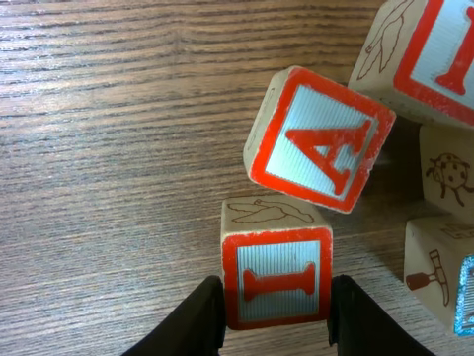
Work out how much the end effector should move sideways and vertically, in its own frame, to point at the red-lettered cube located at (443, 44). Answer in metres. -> Right: 0.041 metres, then up: 0.067 metres.
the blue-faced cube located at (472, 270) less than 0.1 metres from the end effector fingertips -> Yes.
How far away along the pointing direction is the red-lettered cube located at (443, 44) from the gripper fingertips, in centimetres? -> 1.3 centimetres.
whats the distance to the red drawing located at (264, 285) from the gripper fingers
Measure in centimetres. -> 0.9 centimetres.
